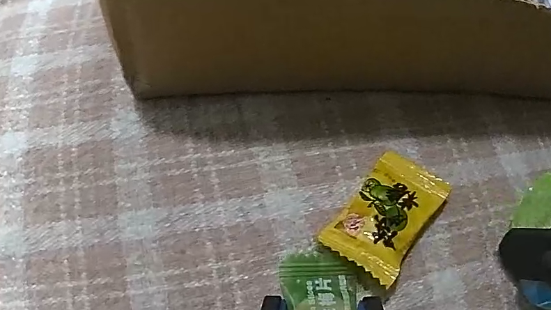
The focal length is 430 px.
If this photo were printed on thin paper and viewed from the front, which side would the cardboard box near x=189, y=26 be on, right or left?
left

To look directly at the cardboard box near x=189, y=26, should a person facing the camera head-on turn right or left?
right

